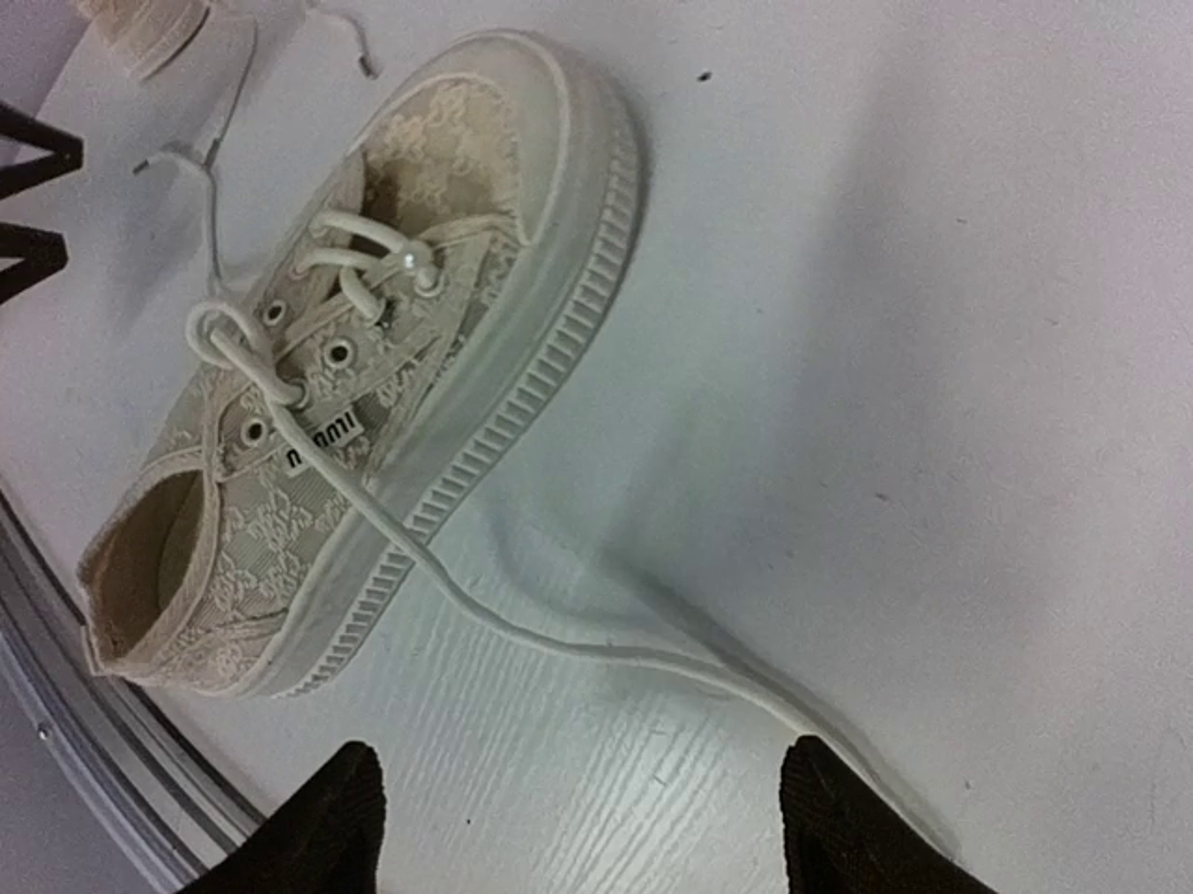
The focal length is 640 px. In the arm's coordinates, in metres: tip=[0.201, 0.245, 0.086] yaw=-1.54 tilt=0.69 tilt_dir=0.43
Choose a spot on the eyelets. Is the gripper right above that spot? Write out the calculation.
Eyelets: at (338, 352)
Where the gripper would land: (685, 671)
Gap right in the image ≈ -0.085 m
Gap up in the image ≈ 0.090 m
Image right, in the arm's axes = (cos(yaw), sin(yaw)) = (cos(-1.54), sin(-1.54)) = (0.031, -1.000)
Image up, in the arm's axes = (-sin(yaw), cos(yaw)) = (1.000, 0.031)
Move = gap right × image right + gap up × image up = -0.085 × (0.031, -1.000) + 0.090 × (1.000, 0.031) = (0.087, 0.088) m
New position = tip + move = (0.201, 0.245) + (0.087, 0.088) = (0.288, 0.333) m
Distance to move = √(0.087² + 0.088²) = 0.124 m
Lined up (within 0.02 m)? 0.124 ≥ 0.02, so no
